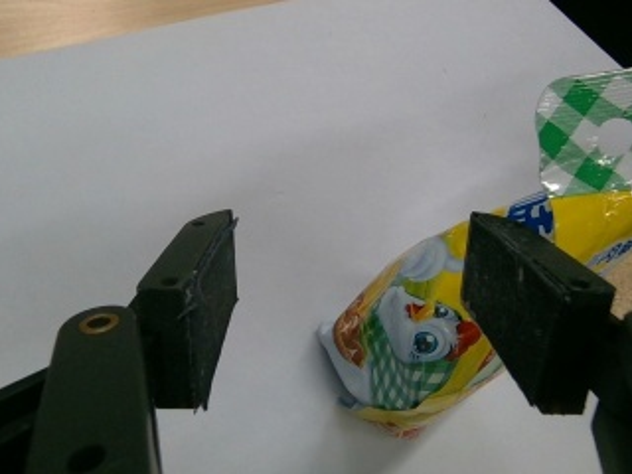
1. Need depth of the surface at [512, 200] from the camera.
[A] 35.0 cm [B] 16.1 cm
A
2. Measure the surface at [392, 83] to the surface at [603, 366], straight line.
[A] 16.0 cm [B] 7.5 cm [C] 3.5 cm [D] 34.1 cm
D
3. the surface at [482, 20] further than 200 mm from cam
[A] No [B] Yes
B
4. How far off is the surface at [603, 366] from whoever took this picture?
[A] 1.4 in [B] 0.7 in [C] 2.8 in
C
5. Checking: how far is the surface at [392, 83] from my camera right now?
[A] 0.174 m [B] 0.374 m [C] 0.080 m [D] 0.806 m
B
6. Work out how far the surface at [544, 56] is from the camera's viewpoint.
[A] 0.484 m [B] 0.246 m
A
